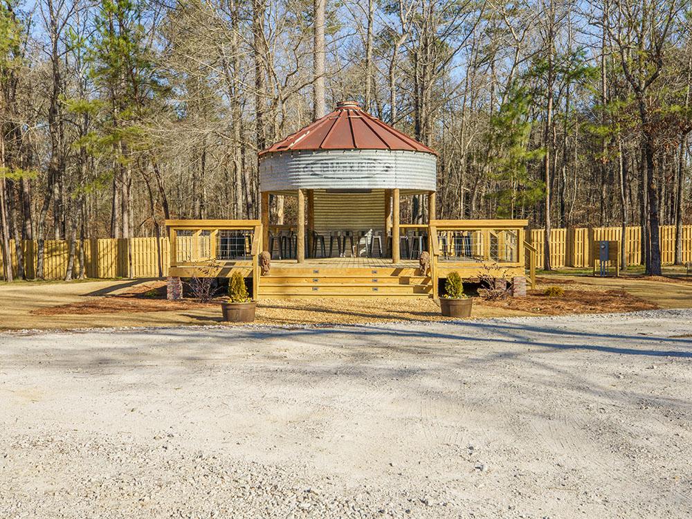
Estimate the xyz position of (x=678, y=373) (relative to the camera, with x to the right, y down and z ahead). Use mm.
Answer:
(3412, 1168, 7008)

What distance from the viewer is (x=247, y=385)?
6570mm

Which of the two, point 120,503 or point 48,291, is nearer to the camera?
point 120,503

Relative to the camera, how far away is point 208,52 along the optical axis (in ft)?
64.9

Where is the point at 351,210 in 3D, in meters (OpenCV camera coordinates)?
(0.17, -1.46, 20.19)

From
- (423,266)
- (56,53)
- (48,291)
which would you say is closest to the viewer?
(423,266)

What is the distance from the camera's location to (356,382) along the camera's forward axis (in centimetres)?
668

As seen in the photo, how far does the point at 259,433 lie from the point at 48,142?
31799mm

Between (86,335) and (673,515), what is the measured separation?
8.47m

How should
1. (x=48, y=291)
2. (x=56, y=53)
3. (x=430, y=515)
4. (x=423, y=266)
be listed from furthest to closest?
1. (x=56, y=53)
2. (x=48, y=291)
3. (x=423, y=266)
4. (x=430, y=515)

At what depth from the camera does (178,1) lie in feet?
72.8

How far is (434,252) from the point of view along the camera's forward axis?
13914mm

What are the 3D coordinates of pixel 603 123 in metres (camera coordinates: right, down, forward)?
(10.81, -5.70, 28.64)

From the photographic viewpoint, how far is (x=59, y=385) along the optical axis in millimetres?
6582

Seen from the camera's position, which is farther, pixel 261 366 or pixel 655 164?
pixel 655 164

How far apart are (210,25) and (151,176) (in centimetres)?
1361

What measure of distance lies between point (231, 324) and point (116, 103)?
15659 millimetres

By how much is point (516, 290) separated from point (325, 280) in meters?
4.19

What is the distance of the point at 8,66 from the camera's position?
77.4ft

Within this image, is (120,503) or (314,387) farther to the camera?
(314,387)

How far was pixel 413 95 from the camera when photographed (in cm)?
2706

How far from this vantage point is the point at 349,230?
63.9 feet

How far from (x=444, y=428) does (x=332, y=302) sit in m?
8.72
